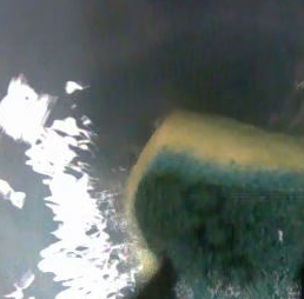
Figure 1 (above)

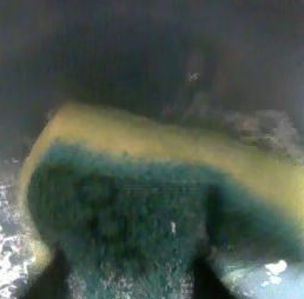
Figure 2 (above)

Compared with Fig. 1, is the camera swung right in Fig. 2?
yes
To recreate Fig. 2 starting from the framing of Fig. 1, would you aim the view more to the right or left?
right
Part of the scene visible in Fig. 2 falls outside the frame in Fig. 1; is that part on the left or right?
right
